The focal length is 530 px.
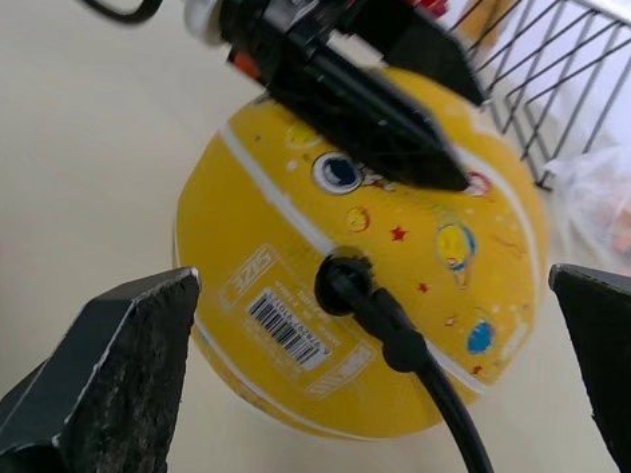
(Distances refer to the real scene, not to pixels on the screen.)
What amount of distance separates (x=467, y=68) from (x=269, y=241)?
0.403 feet

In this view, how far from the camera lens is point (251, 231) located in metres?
0.20

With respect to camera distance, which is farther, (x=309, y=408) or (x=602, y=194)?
(x=602, y=194)

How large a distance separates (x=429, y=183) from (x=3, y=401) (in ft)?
0.52

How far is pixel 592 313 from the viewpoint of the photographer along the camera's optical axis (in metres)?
0.09

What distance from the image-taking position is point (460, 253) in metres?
0.19

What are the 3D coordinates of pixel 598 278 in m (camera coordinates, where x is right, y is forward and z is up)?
(0.047, 0.086, -0.007)

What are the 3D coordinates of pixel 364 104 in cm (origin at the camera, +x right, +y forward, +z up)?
(1.6, 17.6, 4.4)

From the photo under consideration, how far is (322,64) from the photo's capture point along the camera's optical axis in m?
0.17

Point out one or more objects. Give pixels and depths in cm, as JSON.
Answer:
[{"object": "hose", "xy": [452, 408], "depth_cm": 16.7}]

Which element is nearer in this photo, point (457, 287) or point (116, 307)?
point (116, 307)

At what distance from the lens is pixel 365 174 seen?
192 mm

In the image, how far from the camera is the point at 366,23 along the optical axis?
0.24 meters

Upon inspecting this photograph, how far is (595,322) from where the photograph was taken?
0.282 ft

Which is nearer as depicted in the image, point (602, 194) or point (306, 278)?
point (306, 278)

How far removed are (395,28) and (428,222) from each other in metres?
0.10

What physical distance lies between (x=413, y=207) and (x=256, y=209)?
0.06m

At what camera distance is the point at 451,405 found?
0.549 ft
